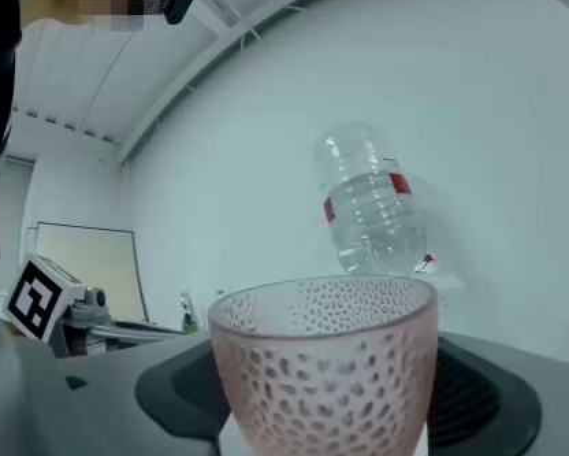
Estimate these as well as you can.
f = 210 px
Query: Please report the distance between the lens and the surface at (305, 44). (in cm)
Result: 82.5 cm.
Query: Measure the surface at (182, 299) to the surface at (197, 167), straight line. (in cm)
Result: 70.8 cm.
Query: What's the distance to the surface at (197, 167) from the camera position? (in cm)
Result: 109.7 cm.
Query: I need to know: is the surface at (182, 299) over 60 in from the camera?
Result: No.
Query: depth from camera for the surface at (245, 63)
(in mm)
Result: 996 mm.
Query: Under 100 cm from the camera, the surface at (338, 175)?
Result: Yes.
